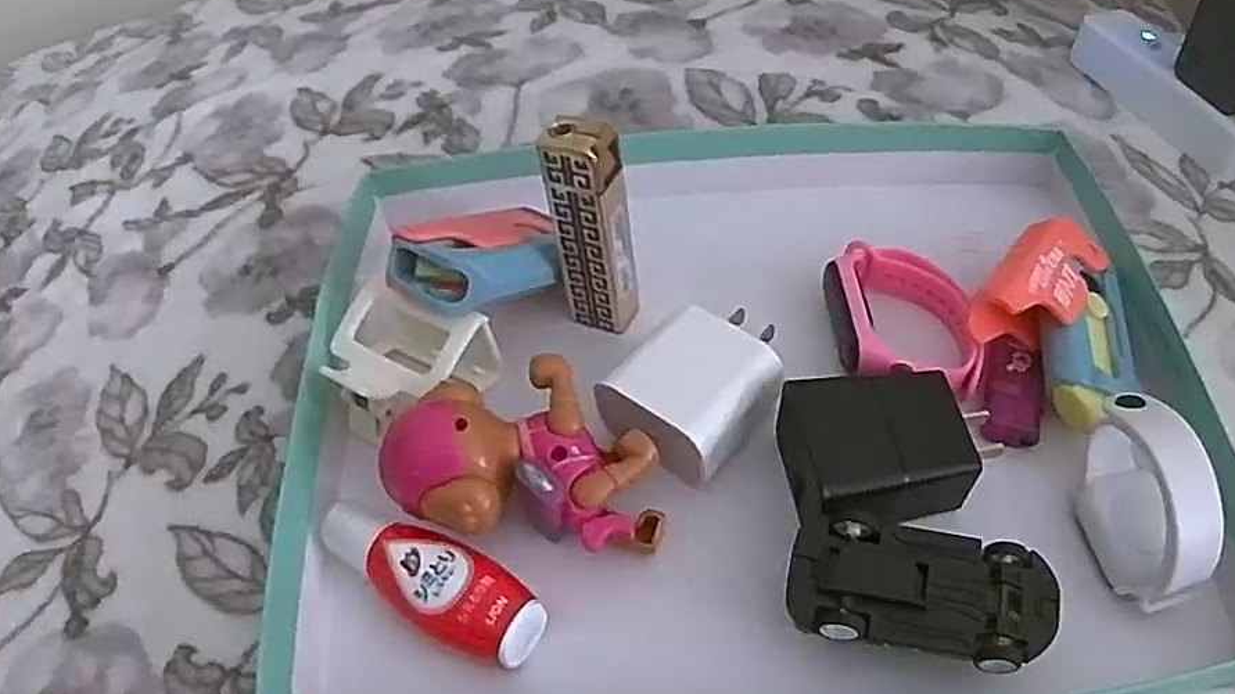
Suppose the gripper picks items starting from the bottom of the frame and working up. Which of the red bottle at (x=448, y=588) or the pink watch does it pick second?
the pink watch
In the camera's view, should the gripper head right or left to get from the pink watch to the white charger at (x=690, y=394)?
left
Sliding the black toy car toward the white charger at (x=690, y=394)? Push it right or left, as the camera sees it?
left
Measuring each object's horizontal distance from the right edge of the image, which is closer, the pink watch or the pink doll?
the pink watch
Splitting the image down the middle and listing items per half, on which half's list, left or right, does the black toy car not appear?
left
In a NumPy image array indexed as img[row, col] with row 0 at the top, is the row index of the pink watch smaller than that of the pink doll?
yes
